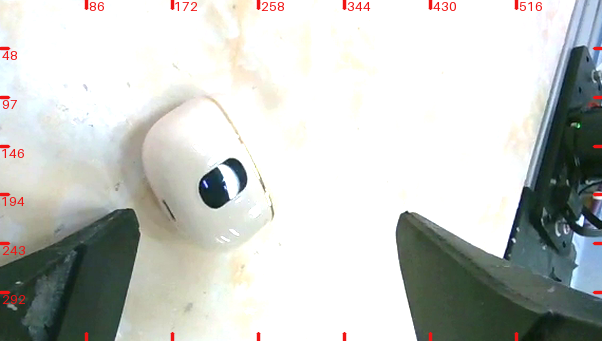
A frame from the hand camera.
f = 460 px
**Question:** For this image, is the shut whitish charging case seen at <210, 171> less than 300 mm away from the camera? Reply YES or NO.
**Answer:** YES

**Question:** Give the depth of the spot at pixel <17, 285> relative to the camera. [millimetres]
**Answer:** Around 81 mm.

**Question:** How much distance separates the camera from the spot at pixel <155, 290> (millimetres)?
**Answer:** About 157 mm.

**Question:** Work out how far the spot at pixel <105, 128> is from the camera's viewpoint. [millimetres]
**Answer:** It's roughly 145 mm from the lens.

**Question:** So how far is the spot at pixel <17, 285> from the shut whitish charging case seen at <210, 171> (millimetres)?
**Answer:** That's roughly 68 mm.

